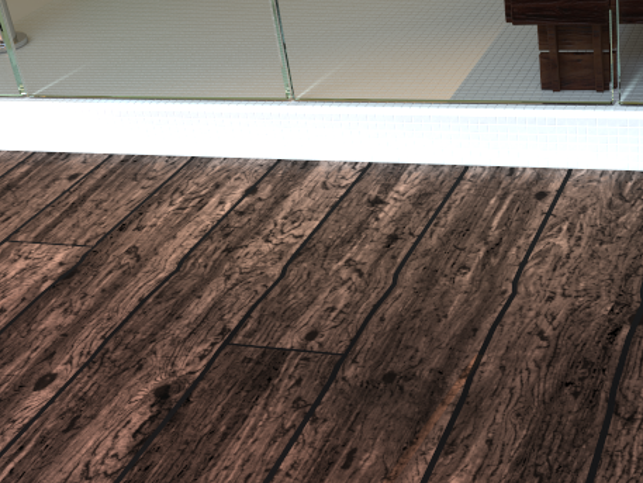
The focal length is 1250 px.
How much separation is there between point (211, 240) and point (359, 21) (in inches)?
21.2

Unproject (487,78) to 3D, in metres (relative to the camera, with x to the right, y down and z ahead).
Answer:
(0.33, -0.33, 2.49)

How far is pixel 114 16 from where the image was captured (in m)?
2.73

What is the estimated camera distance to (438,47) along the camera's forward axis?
8.18 ft

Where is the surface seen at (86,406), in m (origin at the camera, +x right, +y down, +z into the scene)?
(-0.37, 0.26, 1.95)

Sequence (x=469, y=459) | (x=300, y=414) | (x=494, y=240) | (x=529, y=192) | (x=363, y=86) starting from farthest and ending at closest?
(x=363, y=86), (x=529, y=192), (x=494, y=240), (x=300, y=414), (x=469, y=459)

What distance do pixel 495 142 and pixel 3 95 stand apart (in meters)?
1.19

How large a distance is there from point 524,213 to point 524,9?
39 cm

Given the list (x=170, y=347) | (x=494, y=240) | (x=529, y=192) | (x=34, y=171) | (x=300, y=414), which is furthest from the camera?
(x=34, y=171)

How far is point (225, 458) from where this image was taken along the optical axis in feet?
5.85

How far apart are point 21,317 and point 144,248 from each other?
11.7 inches

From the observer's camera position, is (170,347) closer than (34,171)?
Yes

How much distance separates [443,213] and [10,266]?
0.85 metres

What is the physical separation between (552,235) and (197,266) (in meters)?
0.65

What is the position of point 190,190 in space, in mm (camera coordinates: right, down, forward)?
(-278, -108, 2647)

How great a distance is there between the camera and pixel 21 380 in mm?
2040

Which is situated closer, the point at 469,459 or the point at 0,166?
the point at 469,459

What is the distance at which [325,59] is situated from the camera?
8.53 ft

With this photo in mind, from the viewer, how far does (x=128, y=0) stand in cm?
269

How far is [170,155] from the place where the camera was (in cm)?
284

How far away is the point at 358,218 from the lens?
2.42m

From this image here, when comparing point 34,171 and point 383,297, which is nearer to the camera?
point 383,297

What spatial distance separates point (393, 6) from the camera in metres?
2.48
